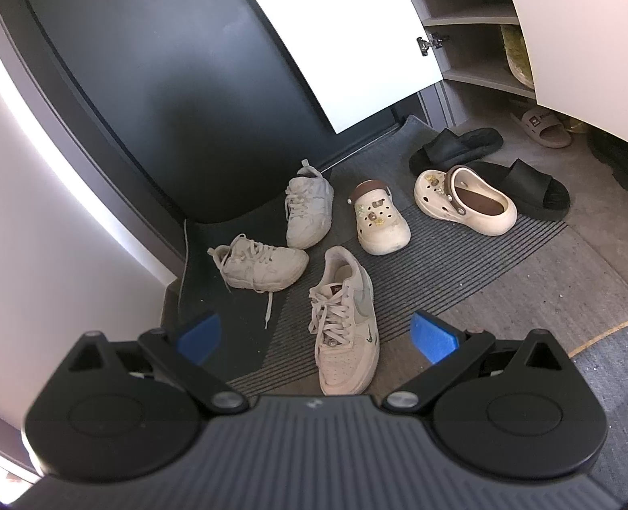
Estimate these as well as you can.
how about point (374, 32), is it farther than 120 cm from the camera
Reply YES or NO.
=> NO.
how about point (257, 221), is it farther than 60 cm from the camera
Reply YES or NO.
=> YES.
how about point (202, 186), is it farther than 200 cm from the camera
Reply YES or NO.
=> NO.
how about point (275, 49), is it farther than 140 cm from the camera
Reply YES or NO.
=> NO.
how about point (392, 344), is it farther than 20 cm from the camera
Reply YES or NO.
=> YES.
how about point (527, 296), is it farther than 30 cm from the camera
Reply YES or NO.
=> YES.
